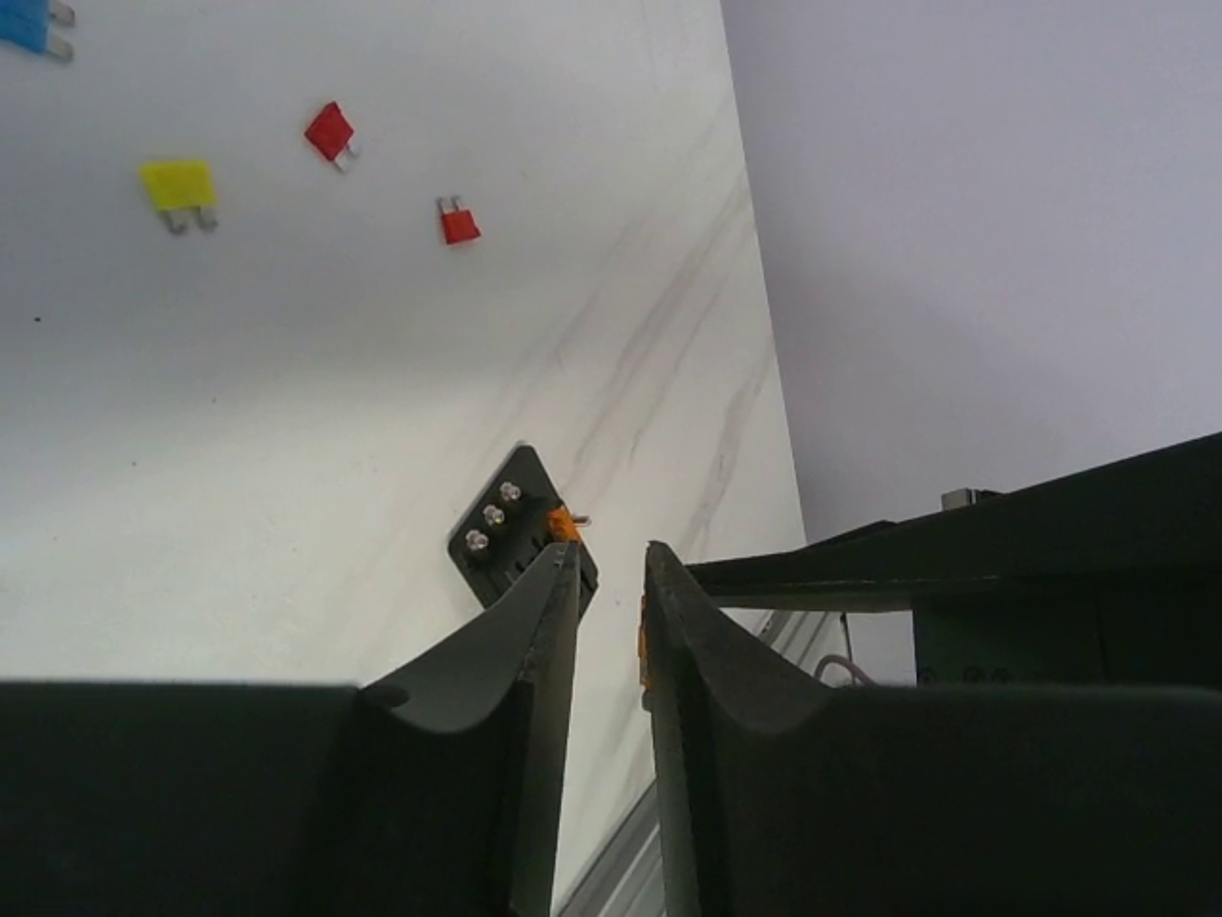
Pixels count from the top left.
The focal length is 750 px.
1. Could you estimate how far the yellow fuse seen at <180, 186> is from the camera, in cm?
Somewhere near 21.5 cm.
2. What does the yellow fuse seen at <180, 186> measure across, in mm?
About 18 mm.
